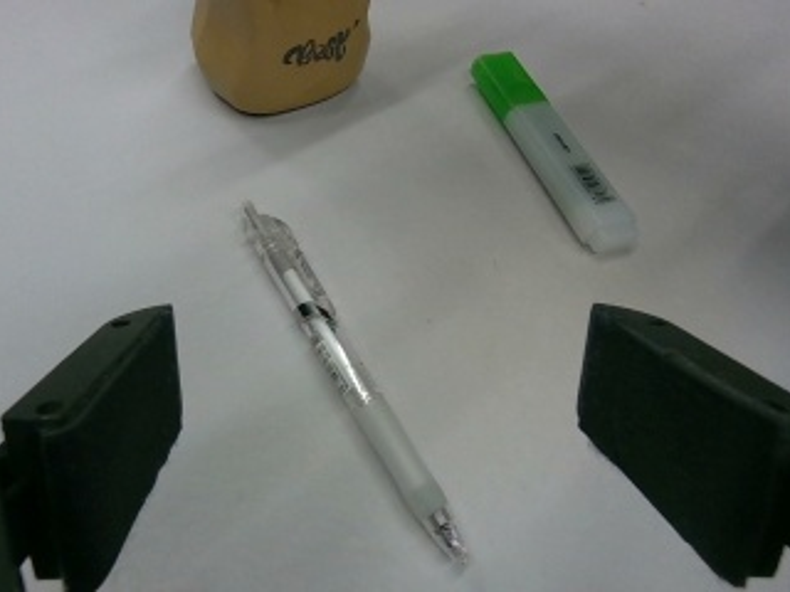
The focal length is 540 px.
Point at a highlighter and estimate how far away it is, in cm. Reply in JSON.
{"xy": [598, 215], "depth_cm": 22.1}
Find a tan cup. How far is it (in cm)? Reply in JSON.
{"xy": [282, 48], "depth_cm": 22.1}
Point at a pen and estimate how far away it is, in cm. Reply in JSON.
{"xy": [270, 235], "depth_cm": 20.7}
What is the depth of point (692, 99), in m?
0.302
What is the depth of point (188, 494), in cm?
16.0
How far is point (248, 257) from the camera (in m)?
0.209
